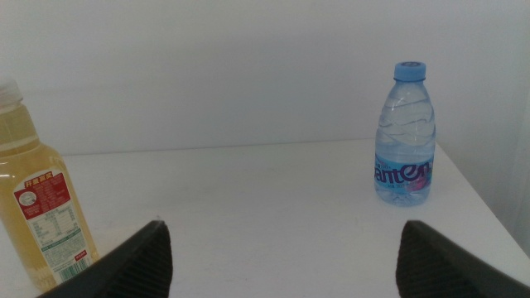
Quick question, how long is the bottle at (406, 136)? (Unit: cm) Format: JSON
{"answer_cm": 16.5}
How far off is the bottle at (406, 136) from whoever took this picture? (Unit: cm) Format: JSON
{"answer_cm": 41.6}
